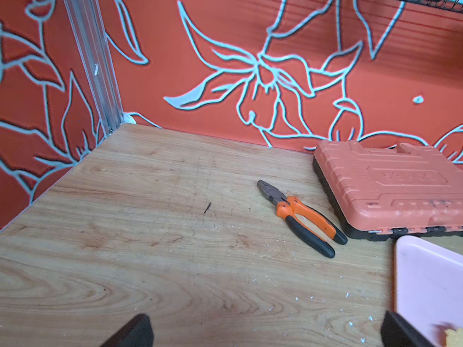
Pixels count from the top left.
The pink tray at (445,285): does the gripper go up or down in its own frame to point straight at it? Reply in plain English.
The gripper should go down.

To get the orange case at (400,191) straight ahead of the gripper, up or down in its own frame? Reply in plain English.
You'd move down.

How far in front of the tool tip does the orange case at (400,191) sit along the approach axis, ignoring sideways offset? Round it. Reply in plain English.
About 26cm.

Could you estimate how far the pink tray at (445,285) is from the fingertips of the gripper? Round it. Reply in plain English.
That's about 33cm.

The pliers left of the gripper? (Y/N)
N

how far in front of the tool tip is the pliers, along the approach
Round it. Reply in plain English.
26cm from the fingertips.

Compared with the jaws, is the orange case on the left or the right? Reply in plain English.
Right.

